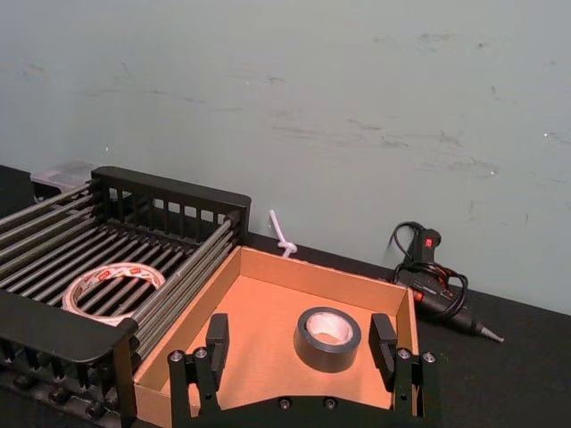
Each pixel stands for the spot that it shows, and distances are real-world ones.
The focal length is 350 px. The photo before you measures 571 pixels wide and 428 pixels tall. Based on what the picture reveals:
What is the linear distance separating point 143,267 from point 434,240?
35.3 cm

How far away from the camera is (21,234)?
14.50 inches

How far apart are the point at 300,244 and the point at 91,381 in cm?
32.4

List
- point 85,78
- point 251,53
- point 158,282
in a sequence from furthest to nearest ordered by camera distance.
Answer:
point 85,78, point 251,53, point 158,282

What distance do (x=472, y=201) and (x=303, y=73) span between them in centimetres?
26.6

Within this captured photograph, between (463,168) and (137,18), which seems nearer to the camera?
(463,168)

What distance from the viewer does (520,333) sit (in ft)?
1.315

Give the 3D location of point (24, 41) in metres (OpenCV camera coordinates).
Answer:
(-0.408, -0.276, 0.541)

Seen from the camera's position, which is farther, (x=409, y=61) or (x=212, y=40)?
(x=212, y=40)

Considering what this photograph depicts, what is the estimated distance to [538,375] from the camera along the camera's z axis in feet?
1.128

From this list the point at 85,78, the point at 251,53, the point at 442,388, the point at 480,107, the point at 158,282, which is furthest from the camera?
the point at 85,78

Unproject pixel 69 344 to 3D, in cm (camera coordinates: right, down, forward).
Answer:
(-13.1, 7.5, 20.8)

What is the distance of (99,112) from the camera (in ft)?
1.792

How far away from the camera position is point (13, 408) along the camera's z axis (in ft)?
0.844

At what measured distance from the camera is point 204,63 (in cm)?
46.4

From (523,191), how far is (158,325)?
43.1 cm

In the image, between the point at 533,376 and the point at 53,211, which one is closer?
the point at 533,376

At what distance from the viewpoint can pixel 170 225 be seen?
466 millimetres

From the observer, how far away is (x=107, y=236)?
0.462 m

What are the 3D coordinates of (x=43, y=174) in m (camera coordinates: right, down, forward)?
(-0.366, -0.067, 0.522)

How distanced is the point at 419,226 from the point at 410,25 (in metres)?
0.243

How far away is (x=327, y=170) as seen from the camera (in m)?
0.471

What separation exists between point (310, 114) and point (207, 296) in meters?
0.259
